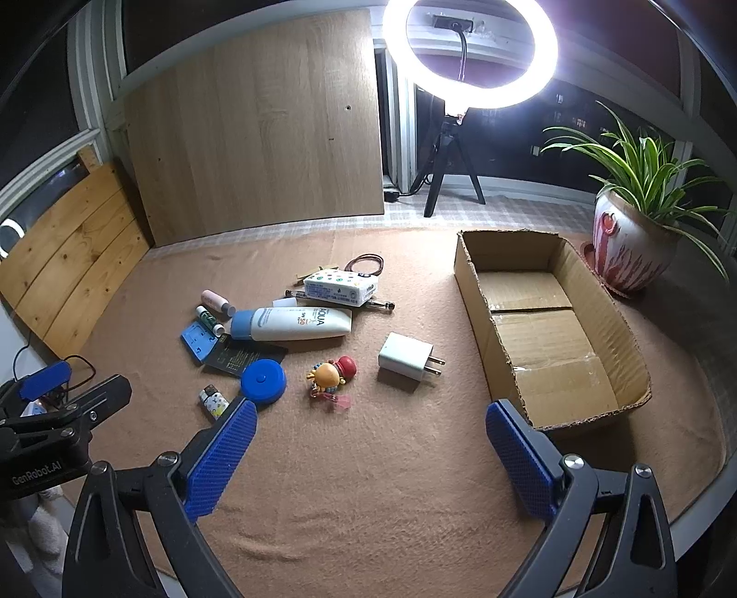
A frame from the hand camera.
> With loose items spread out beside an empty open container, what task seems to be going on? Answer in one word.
Tidying
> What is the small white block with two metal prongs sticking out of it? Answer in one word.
Charger
> Length of the straight line joining the blue tape measure at x=263, y=381 and the sunscreen tube at x=290, y=323 (mm)?
71 mm
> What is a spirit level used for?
It is used to check whether a surface is perfectly horizontal or vertical.
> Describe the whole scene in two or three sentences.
A brown cloth covers a surface by some windows, with assorted small items on the left and an open cardboard box on the right. A lit ring light on a tripod stands at the back, near a wooden board and a potted plant. Two dark grippers with blue pads reach in from the bottom of the view.
> How far is the spot at x=341, y=288 away from the cardboard box at x=548, y=322 (mm)?
258 mm
